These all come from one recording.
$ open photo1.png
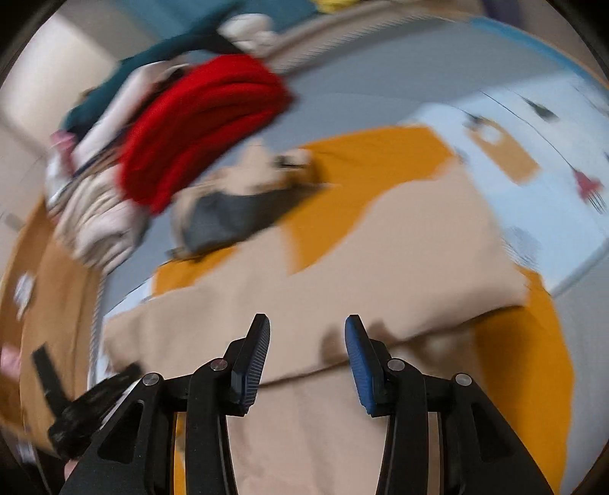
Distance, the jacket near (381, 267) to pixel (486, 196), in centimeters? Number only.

15.3

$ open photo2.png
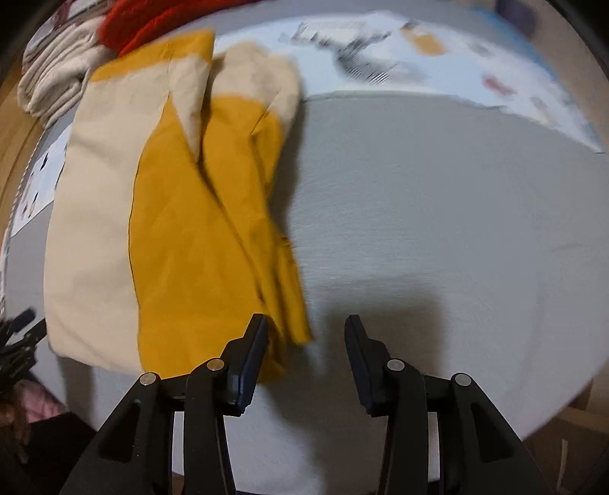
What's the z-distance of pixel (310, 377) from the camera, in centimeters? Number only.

14.7

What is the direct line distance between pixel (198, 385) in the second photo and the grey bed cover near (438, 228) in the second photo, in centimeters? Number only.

18.1

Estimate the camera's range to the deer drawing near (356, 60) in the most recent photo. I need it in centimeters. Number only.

21.9

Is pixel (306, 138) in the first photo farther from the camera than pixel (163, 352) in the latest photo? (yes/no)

Yes

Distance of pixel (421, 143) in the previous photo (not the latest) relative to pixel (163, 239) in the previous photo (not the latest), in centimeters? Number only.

64.5

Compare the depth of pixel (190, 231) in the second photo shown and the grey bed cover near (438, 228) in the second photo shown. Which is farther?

grey bed cover near (438, 228) in the second photo shown

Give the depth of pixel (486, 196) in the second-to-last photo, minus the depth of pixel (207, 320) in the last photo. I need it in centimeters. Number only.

7.2

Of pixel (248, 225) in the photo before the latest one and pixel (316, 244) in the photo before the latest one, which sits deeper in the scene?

pixel (248, 225) in the photo before the latest one

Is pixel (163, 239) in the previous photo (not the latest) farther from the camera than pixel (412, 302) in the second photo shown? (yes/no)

Yes

